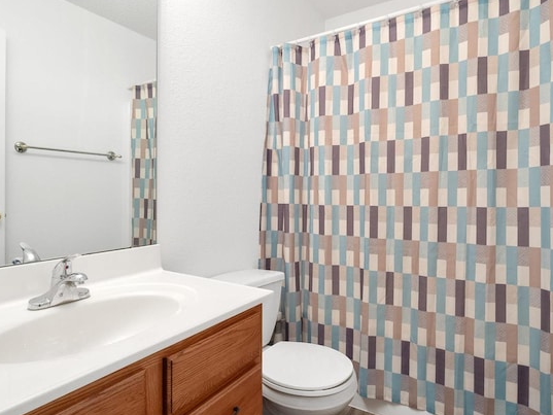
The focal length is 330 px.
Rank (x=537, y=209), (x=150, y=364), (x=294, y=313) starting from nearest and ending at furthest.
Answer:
(x=150, y=364)
(x=537, y=209)
(x=294, y=313)

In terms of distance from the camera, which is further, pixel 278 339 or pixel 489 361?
pixel 278 339

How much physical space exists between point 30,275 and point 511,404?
6.14ft

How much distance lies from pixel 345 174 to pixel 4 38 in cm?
140

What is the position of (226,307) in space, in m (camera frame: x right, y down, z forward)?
(-0.14, 0.27, 0.90)

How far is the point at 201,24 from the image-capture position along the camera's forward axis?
1535mm

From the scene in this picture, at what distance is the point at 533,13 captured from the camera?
129 centimetres

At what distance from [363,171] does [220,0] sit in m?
1.10

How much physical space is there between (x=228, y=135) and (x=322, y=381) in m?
1.20

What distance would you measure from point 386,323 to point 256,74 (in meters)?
1.49

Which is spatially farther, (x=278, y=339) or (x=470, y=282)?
(x=278, y=339)

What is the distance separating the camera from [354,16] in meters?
2.35

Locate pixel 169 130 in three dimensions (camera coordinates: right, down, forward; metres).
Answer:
(-0.46, -0.33, 1.42)

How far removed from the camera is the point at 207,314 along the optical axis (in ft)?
2.80

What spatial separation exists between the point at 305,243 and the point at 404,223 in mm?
573

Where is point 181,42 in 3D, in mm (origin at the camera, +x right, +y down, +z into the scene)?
(-412, -719, 1455)

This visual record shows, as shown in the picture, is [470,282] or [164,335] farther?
[470,282]

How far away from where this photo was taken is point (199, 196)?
5.10 feet

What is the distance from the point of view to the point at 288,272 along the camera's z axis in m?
1.87

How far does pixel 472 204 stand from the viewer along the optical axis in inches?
56.0

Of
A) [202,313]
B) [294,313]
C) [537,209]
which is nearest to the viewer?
[202,313]

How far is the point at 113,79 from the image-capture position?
4.01 ft

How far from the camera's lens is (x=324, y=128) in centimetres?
178
